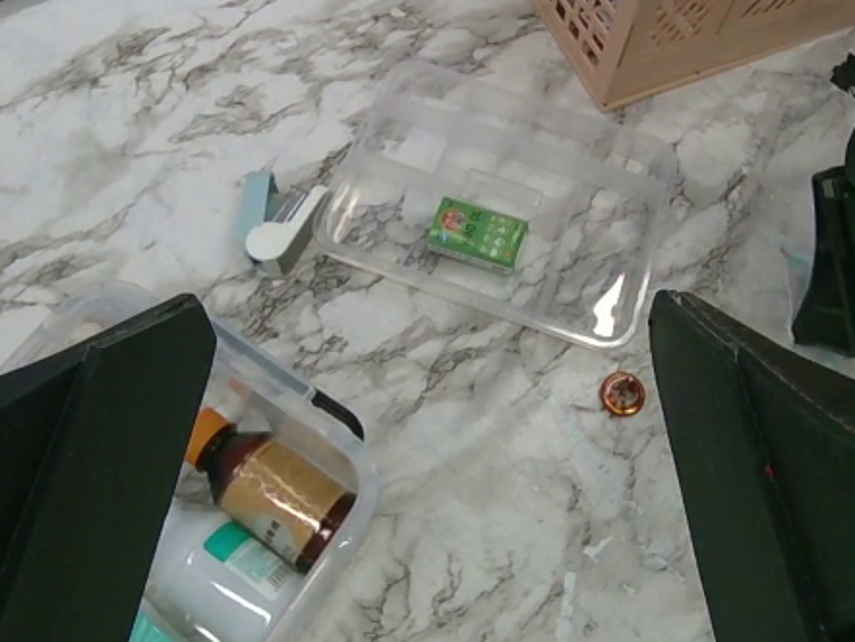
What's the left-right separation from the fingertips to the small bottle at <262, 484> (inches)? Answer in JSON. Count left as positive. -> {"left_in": 3.7}
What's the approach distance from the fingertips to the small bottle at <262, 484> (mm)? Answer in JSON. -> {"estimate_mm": 57}
